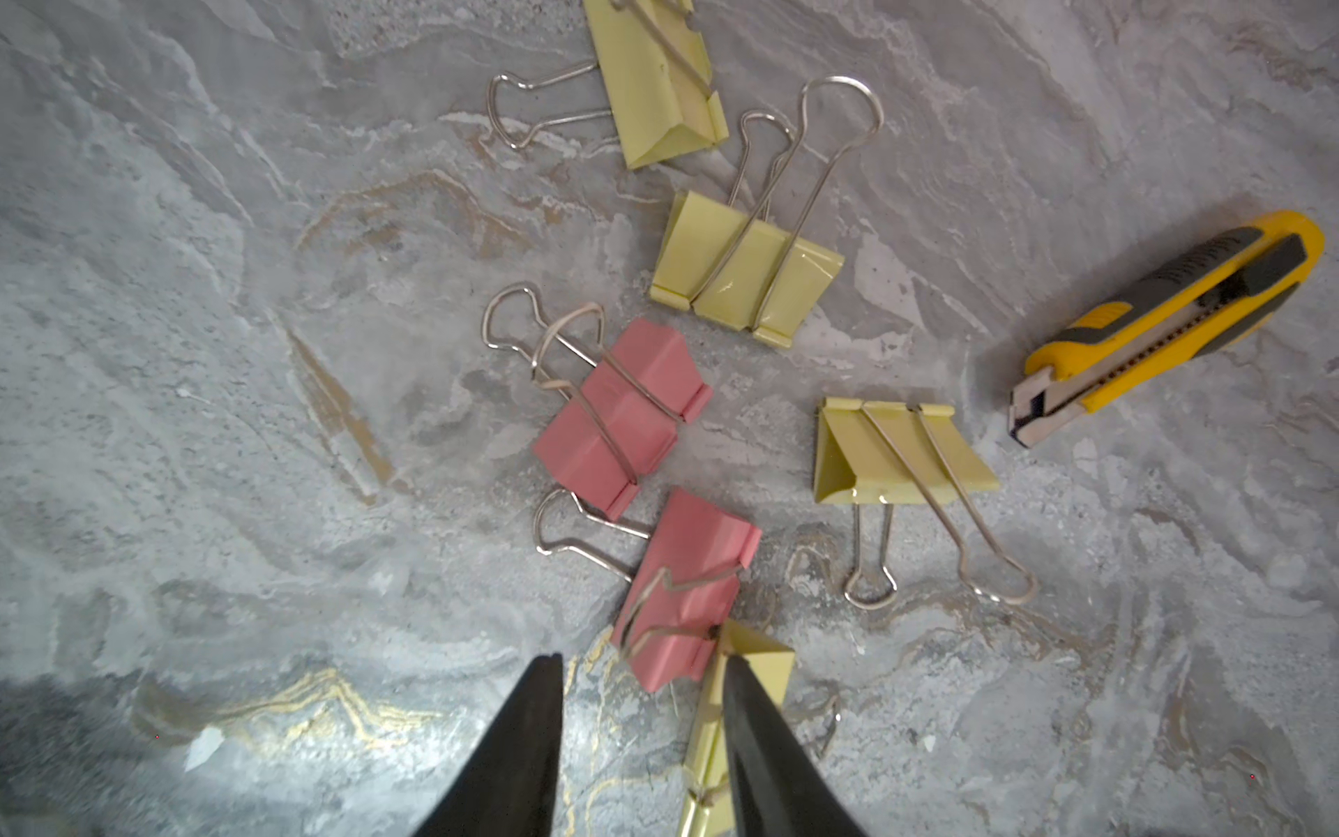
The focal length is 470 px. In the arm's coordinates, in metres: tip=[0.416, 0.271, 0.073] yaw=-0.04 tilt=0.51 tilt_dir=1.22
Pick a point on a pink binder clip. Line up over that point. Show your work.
Pink binder clip: pixel (704, 545)
Spot straight below the gripper: (614, 582)
Gap right in the image ≈ 0.024 m
Gap up in the image ≈ 0.015 m
Image right, in the arm's axes = (cos(yaw), sin(yaw)) = (cos(-0.04), sin(-0.04)) = (0.999, -0.040)
Image up, in the arm's axes = (-sin(yaw), cos(yaw)) = (0.040, 0.999)
Move = gap right × image right + gap up × image up = 0.024 × (0.999, -0.040) + 0.015 × (0.040, 0.999) = (0.025, 0.014) m
Goal = tip + move = (0.416, 0.271) + (0.025, 0.014) = (0.441, 0.285) m
Distance to move = √(0.025² + 0.014²) = 0.029 m
Already lined up (within 0.02 m)? 0.029 ≥ 0.02, so no
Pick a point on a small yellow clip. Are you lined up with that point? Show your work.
Small yellow clip: pixel (708, 809)
Spot straight below the gripper: (614, 582)
Gap right in the image ≈ 0.024 m
Gap up in the image ≈ -0.050 m
Image right, in the arm's axes = (cos(yaw), sin(yaw)) = (cos(-0.04), sin(-0.04)) = (0.999, -0.040)
Image up, in the arm's axes = (-sin(yaw), cos(yaw)) = (0.040, 0.999)
Move = gap right × image right + gap up × image up = 0.024 × (0.999, -0.040) + (-0.050) × (0.040, 0.999) = (0.022, -0.051) m
Goal = tip + move = (0.416, 0.271) + (0.022, -0.051) = (0.438, 0.220) m
Distance to move = √(0.022² + (-0.051)²) = 0.056 m
Lined up (within 0.02 m)? 0.056 ≥ 0.02, so no
